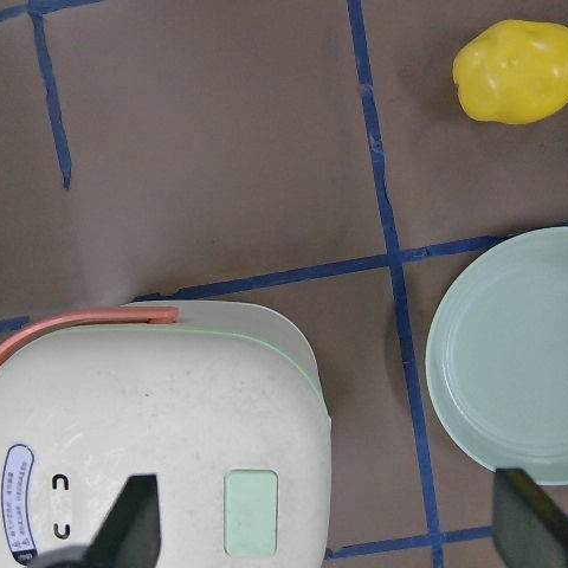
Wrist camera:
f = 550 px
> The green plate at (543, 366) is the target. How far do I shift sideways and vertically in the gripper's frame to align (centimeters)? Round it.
right 19 centimeters / down 3 centimeters
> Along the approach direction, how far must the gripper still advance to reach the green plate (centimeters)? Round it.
about 27 centimeters
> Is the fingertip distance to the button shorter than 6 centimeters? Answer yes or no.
no
